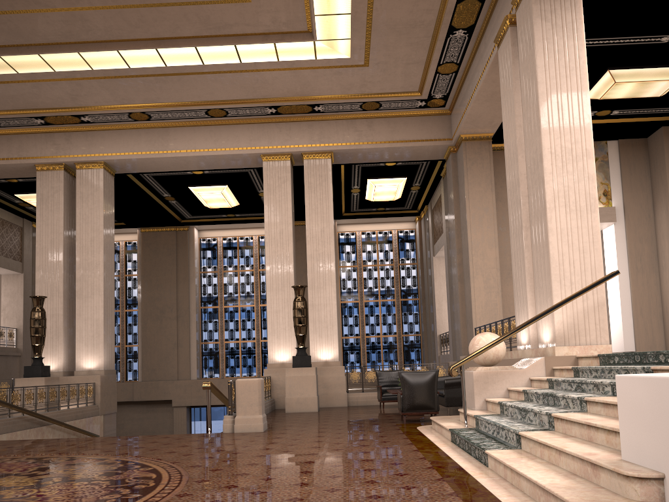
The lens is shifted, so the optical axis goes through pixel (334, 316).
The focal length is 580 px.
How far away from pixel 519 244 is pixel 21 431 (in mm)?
9271

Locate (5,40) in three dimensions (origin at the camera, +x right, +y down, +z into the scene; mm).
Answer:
(-6345, -5326, 11102)

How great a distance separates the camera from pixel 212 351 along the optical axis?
70.7ft

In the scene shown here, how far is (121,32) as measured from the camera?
11.0 m

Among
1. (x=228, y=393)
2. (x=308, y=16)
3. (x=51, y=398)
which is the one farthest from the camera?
(x=51, y=398)

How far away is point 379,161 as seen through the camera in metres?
15.3

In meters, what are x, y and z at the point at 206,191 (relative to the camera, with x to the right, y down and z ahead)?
(-3.85, -3.77, 17.34)

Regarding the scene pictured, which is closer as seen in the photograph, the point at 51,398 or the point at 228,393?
the point at 228,393

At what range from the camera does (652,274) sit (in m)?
14.1

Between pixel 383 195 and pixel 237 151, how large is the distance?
218 inches

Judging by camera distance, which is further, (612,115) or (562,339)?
(612,115)

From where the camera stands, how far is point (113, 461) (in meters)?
6.33

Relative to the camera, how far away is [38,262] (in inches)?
569

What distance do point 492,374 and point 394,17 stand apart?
7055 millimetres

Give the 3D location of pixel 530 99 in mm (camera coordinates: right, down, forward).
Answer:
(2802, -3122, 8244)

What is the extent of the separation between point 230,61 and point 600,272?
27.9 ft

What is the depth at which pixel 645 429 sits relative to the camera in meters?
3.22

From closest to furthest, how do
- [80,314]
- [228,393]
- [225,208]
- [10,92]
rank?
[228,393], [10,92], [80,314], [225,208]

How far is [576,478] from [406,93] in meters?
11.7

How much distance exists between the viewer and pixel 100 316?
46.9ft

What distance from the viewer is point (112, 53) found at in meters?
11.4

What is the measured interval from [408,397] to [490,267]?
5.59 meters
